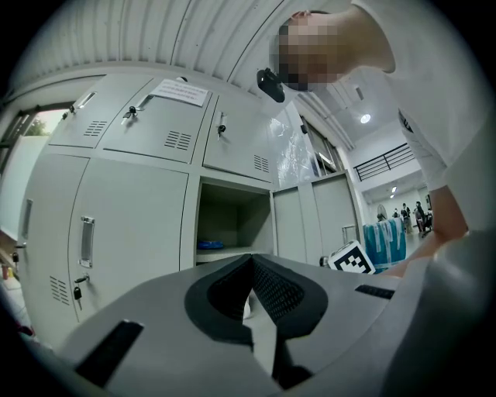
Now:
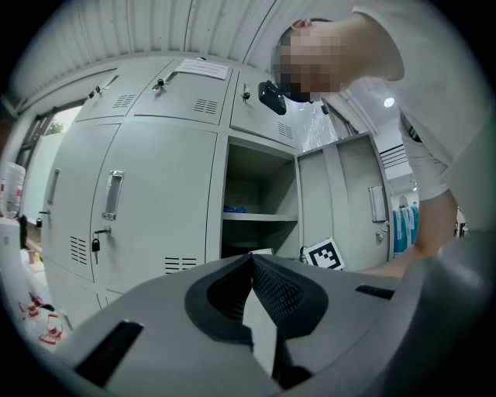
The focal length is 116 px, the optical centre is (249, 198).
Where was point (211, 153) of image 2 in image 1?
[182, 198]
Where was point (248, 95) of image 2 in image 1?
[224, 128]
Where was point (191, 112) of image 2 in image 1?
[162, 147]
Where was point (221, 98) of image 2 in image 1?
[195, 130]
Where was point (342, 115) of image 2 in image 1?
[320, 133]
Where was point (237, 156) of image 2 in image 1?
[211, 190]
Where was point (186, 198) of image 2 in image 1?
[157, 247]
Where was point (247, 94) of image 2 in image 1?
[223, 127]
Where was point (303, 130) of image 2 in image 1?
[280, 158]
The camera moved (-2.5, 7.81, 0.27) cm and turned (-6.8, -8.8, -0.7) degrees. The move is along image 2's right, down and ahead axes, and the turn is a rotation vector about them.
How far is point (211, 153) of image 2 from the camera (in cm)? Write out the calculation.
In image 1: (182, 198)
Lens distortion: too large to triangulate
Estimated depth ≈ 27.7 cm
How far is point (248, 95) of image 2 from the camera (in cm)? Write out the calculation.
In image 1: (224, 128)
Lens distortion: too large to triangulate
Estimated depth ≈ 31.9 cm
